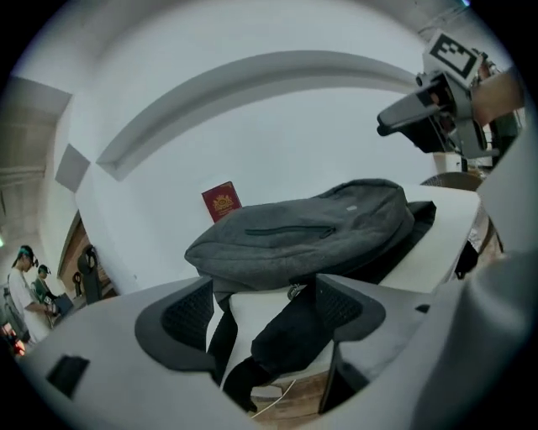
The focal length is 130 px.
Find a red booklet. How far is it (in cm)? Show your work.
Location: (221, 201)
Edge pixels: (207, 208), (237, 194)
Apparent size = √((237 - 207)² + (208 - 194)²) = 33 px
True size ≈ 15.8 cm
Depth = focal length · true size / apparent size = 130 · 15.8 / 33 = 62.2 cm
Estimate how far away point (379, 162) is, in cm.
63.2
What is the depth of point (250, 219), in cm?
26.9
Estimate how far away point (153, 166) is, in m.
0.54
